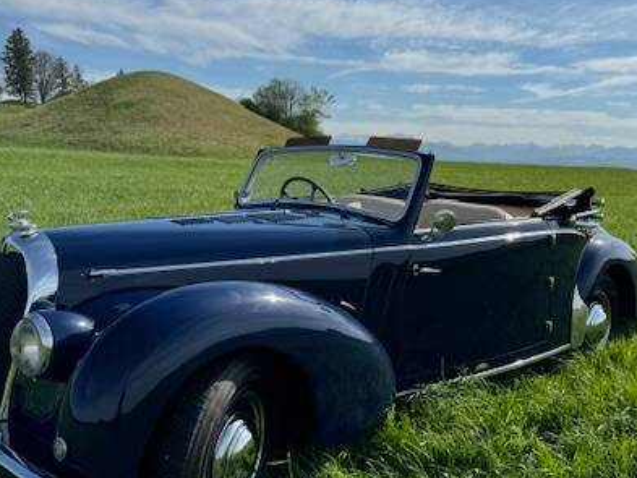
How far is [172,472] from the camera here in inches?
98.6

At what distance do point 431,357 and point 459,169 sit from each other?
39273 millimetres

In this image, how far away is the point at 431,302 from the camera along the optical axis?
148 inches

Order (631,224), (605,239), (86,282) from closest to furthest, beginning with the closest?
(86,282) < (605,239) < (631,224)

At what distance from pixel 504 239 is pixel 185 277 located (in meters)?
2.00

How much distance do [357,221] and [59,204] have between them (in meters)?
12.7

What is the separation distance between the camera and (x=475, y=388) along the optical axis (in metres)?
3.94

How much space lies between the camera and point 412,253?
12.0 ft

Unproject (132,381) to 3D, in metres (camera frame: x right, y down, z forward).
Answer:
(-0.62, 0.48, 2.42)

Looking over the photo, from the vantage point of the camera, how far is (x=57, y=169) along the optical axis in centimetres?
2960

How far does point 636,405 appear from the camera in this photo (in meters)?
3.89

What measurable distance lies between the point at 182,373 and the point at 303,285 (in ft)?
3.16

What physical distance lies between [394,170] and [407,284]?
690 millimetres

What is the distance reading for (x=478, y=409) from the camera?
145 inches

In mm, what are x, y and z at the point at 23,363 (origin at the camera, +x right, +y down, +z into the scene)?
(-1054, 446, 2601)

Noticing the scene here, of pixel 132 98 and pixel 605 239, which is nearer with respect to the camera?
pixel 605 239

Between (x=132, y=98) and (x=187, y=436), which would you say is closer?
(x=187, y=436)

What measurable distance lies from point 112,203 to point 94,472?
14157 mm

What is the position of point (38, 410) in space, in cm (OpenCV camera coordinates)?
(-103, 63, 267)

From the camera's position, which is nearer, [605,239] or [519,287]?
[519,287]

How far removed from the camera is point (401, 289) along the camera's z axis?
11.9 feet

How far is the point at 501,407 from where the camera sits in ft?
12.4

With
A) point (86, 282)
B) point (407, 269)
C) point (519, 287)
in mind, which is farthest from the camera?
point (519, 287)
